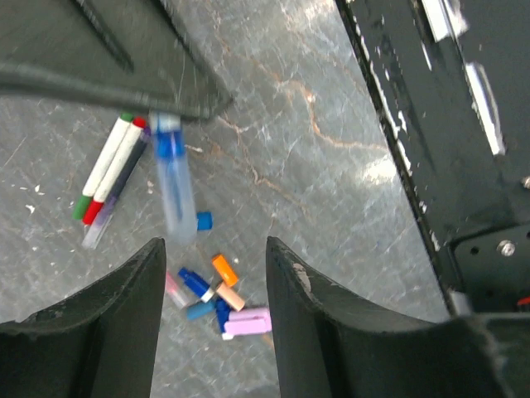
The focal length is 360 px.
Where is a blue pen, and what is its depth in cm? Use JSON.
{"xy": [168, 138], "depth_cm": 13.0}
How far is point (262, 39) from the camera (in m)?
0.29
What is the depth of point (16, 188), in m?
0.38
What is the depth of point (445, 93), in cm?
27.4
